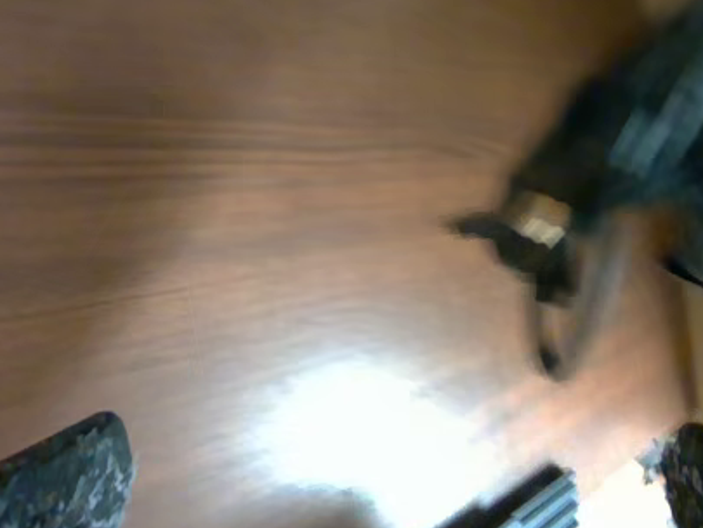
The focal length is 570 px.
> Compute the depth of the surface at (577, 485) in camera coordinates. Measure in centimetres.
I'd estimate 58.1 centimetres.
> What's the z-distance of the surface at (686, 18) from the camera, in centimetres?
About 14.3 centimetres.
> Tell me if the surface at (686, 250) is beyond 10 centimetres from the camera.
Yes.
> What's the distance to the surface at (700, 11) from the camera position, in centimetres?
Looks like 14.1 centimetres.
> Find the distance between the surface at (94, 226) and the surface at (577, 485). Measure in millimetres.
525 millimetres or so.
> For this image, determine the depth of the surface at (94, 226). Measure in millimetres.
Its depth is about 326 millimetres.
